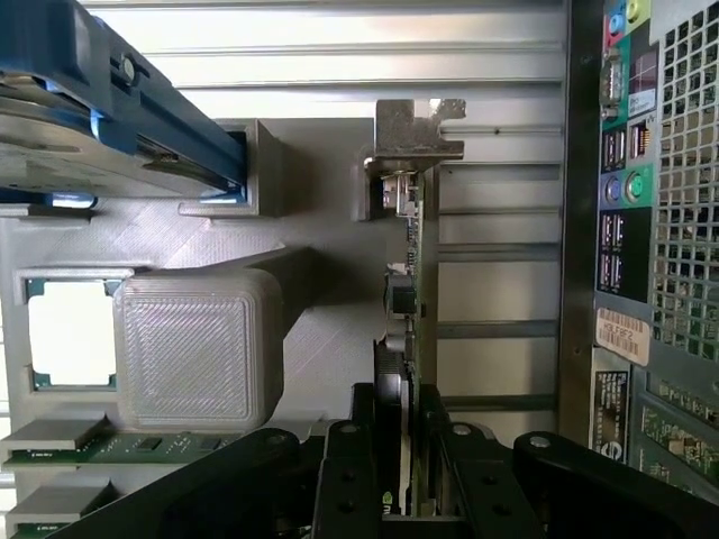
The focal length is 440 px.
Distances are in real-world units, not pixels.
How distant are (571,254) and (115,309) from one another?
191 mm

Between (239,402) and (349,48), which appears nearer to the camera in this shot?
(239,402)

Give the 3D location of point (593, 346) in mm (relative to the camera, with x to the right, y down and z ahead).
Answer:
(112, 34, 209)

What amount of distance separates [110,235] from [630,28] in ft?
0.817

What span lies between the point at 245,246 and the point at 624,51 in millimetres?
186

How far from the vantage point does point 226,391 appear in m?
0.078

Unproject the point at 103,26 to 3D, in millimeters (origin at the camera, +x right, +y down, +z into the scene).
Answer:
(-46, -45, 80)

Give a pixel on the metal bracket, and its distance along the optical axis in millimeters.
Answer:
[412, 131], 93 millimeters

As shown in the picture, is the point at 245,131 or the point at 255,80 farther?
the point at 255,80

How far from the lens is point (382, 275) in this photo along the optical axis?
0.219 metres

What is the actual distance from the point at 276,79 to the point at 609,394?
0.224 m

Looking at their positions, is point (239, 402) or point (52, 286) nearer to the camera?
point (239, 402)

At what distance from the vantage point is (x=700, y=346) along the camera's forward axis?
14.3cm

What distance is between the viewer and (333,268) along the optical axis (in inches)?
8.58

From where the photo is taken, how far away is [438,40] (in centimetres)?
21.4

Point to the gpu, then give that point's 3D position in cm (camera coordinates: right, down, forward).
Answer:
(407, 294), at (1.6, 0.7, 14.7)

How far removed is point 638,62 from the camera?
171mm

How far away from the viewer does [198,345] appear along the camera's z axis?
0.077m

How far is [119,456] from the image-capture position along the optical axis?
0.205 m
